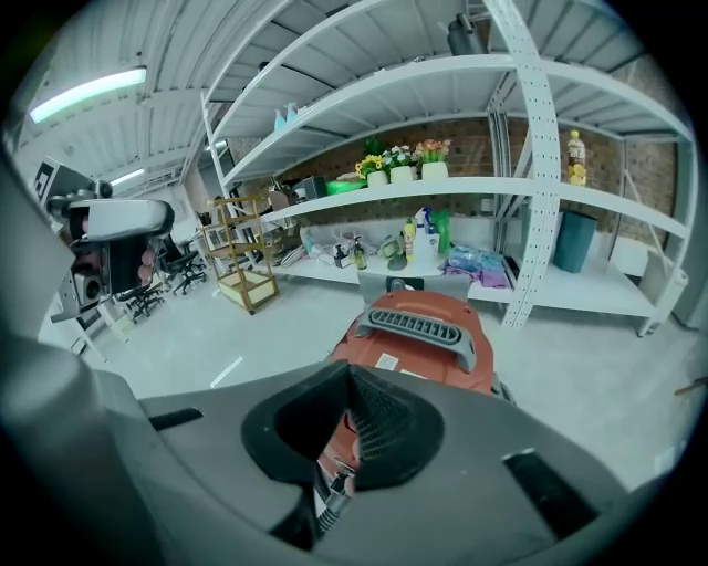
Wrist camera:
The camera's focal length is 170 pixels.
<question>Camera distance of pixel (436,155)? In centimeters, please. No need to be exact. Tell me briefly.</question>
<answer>61 centimeters or so.</answer>
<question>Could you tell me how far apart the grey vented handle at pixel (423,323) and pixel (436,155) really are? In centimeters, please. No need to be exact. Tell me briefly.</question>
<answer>Close to 83 centimeters.</answer>
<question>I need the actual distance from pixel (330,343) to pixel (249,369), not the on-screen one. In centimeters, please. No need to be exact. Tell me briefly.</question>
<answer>Best guess: 44 centimeters.</answer>
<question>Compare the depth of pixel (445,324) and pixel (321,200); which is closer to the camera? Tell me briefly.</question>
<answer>pixel (445,324)</answer>
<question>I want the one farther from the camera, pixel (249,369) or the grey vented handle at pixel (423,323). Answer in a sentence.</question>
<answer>Pixel (249,369) is farther.</answer>
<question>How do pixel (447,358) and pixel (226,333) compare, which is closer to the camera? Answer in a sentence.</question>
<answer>Pixel (447,358) is the nearer one.</answer>
